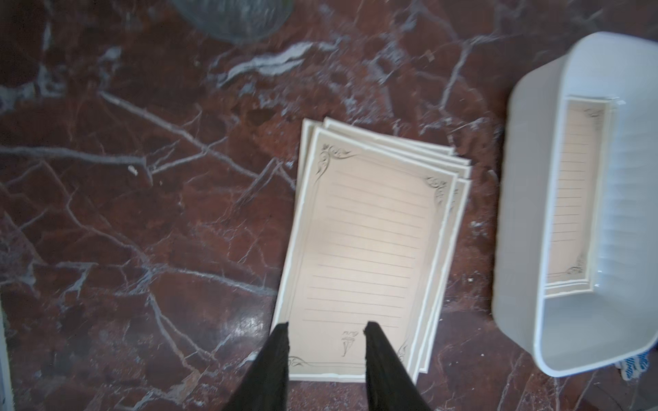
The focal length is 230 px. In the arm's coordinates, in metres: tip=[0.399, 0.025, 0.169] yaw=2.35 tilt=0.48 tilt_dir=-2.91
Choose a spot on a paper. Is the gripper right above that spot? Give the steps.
Paper: pixel (375, 200)
Where the gripper would land: (290, 246)
Gap right in the picture ≈ 0.097 m
Gap up in the picture ≈ 0.044 m
Picture right, in the arm's axes = (cos(yaw), sin(yaw)) = (cos(2.35), sin(2.35)) = (-0.703, 0.711)
Picture up, in the arm's axes = (-sin(yaw), cos(yaw)) = (-0.711, -0.703)
Move = gap right · picture right + gap up · picture up = 0.097 · (-0.703, 0.711) + 0.044 · (-0.711, -0.703) = (-0.099, 0.038) m
Goal = tip + move = (0.399, 0.025) + (-0.099, 0.038) = (0.300, 0.063) m
Length of the move = √((-0.099)² + 0.038²) = 0.106 m
Lined up (within 0.02 m)? 0.106 ≥ 0.02, so no
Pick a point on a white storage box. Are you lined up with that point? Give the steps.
White storage box: pixel (581, 331)
Where the gripper would land: (290, 246)
Gap right in the picture ≈ 0.403 m
Gap up in the picture ≈ -0.134 m
Picture right, in the arm's axes = (cos(yaw), sin(yaw)) = (cos(2.35), sin(2.35)) = (-0.703, 0.711)
Picture up, in the arm's axes = (-sin(yaw), cos(yaw)) = (-0.711, -0.703)
Move = gap right · picture right + gap up · picture up = 0.403 · (-0.703, 0.711) + (-0.134) · (-0.711, -0.703) = (-0.188, 0.381) m
Goal = tip + move = (0.399, 0.025) + (-0.188, 0.381) = (0.211, 0.406) m
Length of the move = √((-0.188)² + 0.381²) = 0.425 m
Lined up (within 0.02 m)? 0.425 ≥ 0.02, so no
